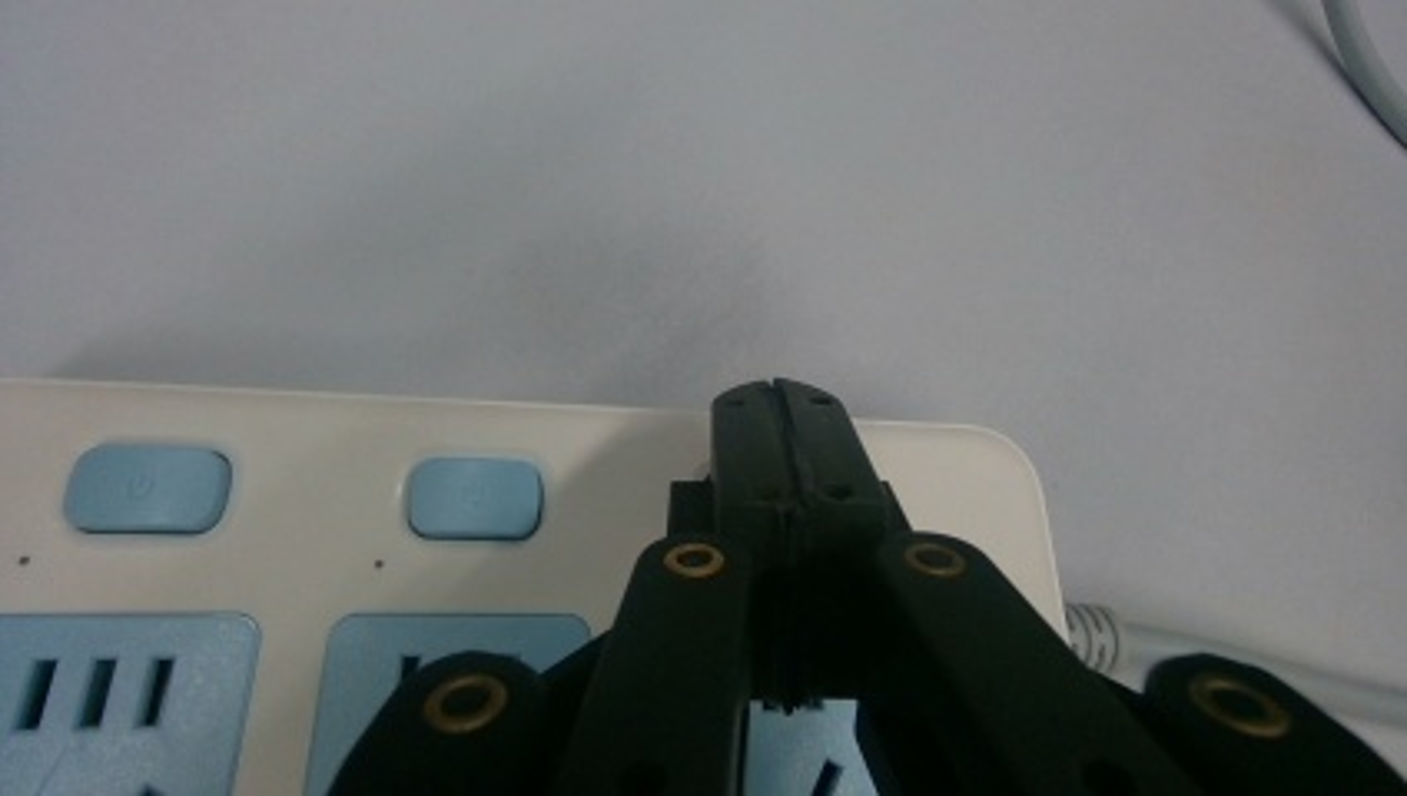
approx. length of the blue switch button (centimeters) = 1.9
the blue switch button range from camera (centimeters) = 10.2
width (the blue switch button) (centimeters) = 1.1
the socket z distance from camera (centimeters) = 9.4
